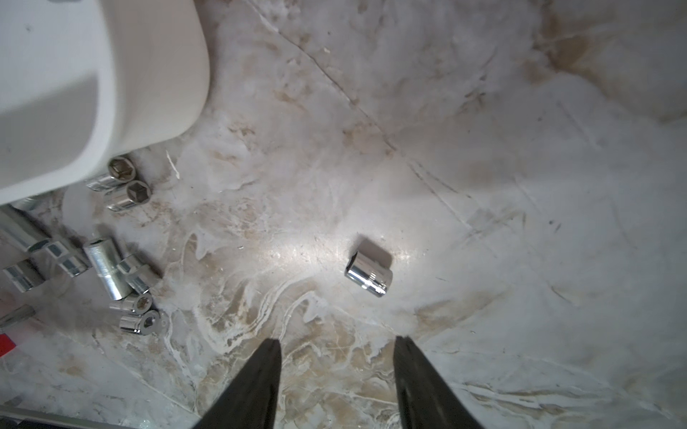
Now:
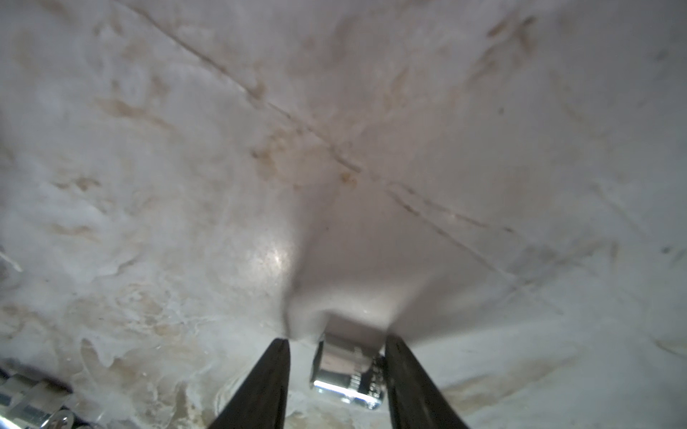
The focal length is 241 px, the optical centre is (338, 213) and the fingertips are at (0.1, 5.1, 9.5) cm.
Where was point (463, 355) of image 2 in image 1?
[437, 281]
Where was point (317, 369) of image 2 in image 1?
[350, 267]
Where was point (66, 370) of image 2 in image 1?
[167, 258]
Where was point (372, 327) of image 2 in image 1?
[385, 250]
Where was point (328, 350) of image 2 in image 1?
[359, 257]
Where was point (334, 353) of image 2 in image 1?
[362, 259]
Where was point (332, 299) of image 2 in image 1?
[364, 226]
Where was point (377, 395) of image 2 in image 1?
[383, 288]
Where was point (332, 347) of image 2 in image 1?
[362, 255]
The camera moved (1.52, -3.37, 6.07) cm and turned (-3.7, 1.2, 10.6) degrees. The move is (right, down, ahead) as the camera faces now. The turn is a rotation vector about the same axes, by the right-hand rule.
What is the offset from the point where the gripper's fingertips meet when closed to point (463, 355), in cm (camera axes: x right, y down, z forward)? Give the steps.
Match in image 1: (437, 281)
Lens distortion: small
Without the rotation = (437, 281) rotated by (3.7, -1.2, -10.6) degrees = (439, 246)
Parallax in y = 246 - 355 = -109 px
Pixels from centre = 246 - 213 = 33 px
Depth = (focal length * move down - pixels from centre * move ahead) / parallax = (241 * (-3.37) - 33 * 6.07) / (-109) = (-812.17 - 200.31) / (-109) = -1012.48 / (-109) = 9.3 cm
Right of the camera ~ 4.8 cm
Down from the camera ~ 5.1 cm
Offset = (right, down, depth) - fingertips = (4.8, 5.1, 9.3) - (0.1, 5.1, 9.5) = (4.7, 0.0, -0.2) cm
Between the fingers? maybe
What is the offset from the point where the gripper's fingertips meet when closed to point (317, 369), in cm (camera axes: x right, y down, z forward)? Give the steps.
Match in image 1: (350, 267)
Lens distortion: small
Without the rotation = (350, 267) rotated by (3.7, -1.2, -10.6) degrees = (353, 248)
Parallax in y = 248 - 369 = -121 px
Pixels from centre = 248 - 213 = 35 px
Depth = (focal length * move down - pixels from centre * move ahead) / parallax = (241 * (-3.37) - 35 * 6.07) / (-121) = (-812.17 - 212.45) / (-121) = -1024.62 / (-121) = 8.5 cm
Right of the camera ~ -0.7 cm
Down from the camera ~ 5.1 cm
Offset = (right, down, depth) - fingertips = (-0.7, 5.1, 8.5) - (0.1, 5.1, 9.5) = (-0.8, 0.0, -1.0) cm
Between the fingers? yes
